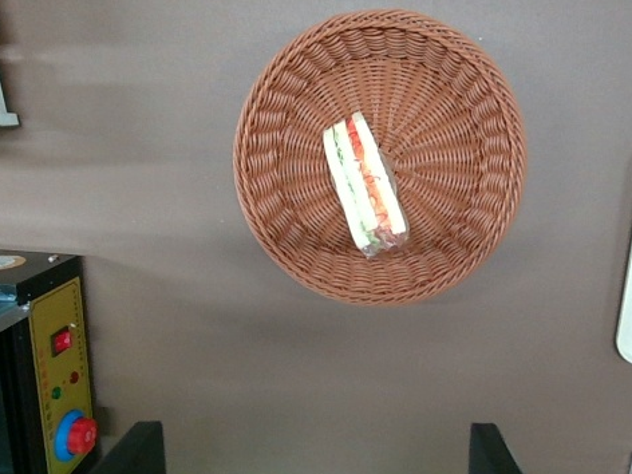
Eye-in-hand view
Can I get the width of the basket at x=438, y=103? 291 mm
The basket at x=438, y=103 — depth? 542 mm
